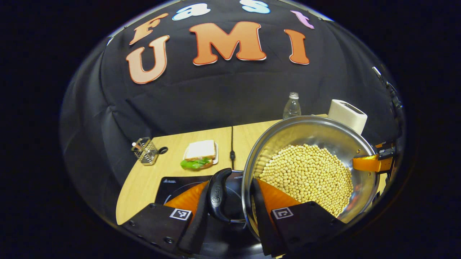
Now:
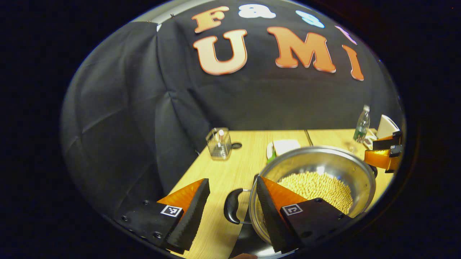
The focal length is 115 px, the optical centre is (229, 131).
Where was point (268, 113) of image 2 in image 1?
[195, 111]
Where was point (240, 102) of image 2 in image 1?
[171, 105]
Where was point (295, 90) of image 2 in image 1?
[215, 87]
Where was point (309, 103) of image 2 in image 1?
[231, 96]
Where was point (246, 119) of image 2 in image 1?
[179, 118]
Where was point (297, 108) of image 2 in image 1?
[219, 103]
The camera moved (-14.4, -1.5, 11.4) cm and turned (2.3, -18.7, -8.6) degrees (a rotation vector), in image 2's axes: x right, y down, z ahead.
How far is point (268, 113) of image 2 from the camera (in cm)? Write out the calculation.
Same point in image 1: (195, 111)
Lens distortion: too large to triangulate
Depth ≈ 49.7 cm
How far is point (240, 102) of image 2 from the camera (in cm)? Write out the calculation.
Same point in image 1: (171, 105)
Lens distortion: too large to triangulate
Depth ≈ 50.5 cm
